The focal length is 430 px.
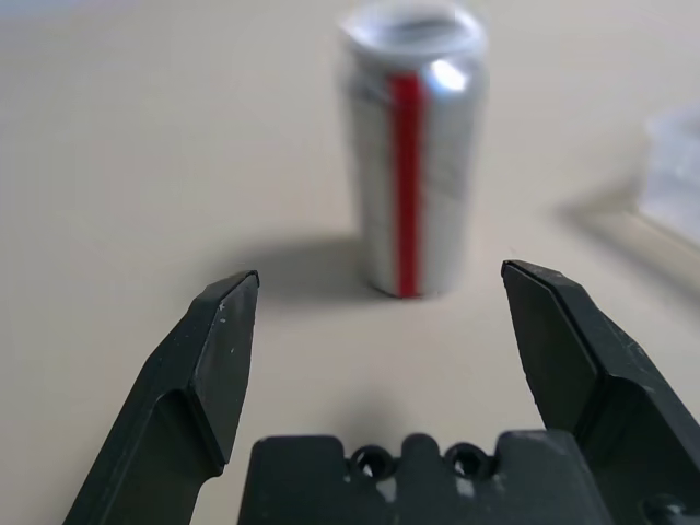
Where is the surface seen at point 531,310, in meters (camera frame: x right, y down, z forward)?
(0.044, 0.011, 0.107)

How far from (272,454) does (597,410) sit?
0.192 feet

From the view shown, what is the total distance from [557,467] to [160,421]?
2.47 inches

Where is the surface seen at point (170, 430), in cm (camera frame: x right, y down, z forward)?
(-3.2, 2.9, 7.5)

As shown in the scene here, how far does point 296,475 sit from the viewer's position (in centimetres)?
6.1

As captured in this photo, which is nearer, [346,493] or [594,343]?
[346,493]

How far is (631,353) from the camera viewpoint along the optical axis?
0.257 ft

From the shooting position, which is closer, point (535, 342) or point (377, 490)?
point (377, 490)

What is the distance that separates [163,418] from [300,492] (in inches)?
1.17

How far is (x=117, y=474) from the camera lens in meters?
0.063

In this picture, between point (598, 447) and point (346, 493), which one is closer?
point (346, 493)

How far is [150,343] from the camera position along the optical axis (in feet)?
0.652

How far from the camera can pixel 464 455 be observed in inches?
2.52

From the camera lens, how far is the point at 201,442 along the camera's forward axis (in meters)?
0.083

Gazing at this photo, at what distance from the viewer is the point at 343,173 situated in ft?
0.881

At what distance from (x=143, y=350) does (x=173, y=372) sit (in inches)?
5.32

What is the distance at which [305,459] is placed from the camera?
0.063 m

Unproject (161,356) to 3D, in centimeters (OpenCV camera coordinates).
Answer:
(-3.7, 1.7, 8.2)

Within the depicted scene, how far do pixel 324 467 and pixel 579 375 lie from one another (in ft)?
0.172

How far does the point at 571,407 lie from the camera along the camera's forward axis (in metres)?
0.085

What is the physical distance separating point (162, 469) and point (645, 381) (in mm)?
83
